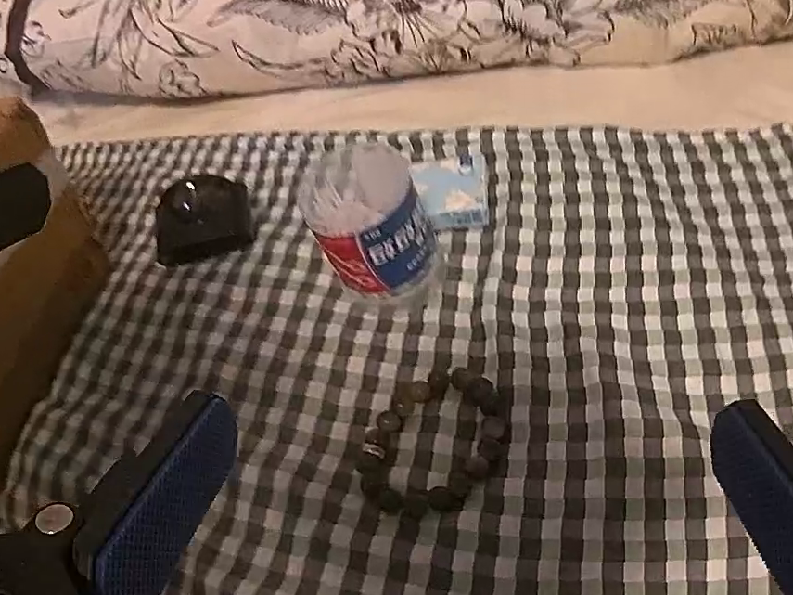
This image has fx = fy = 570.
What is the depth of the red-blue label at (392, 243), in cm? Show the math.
True size ≈ 5.5 cm
Endpoints: (338, 273), (429, 224)
Size in the image = sqrt((429 - 338)^2 + (273 - 224)^2) = 103 px
Distance from the camera = focal length * true size / size in the image = 570 * 5.5 / 103 = 30.4 cm
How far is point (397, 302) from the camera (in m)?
0.324
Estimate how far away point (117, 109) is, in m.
0.552
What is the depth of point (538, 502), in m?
0.242
